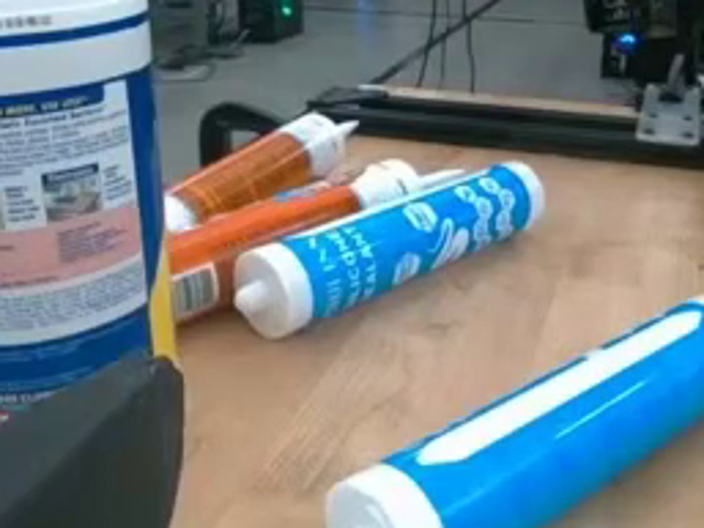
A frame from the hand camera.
The depth gap between the spot at (132, 31) and the farther spot at (614, 170) is 45.0 centimetres.
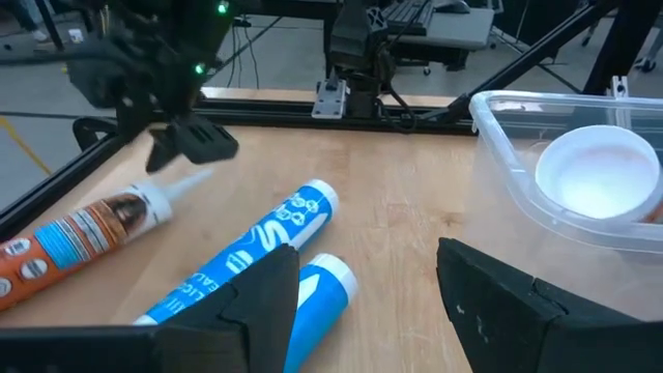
The depth gap between the spot at (505, 346) and the farther spot at (171, 158) is 25.3 centimetres.
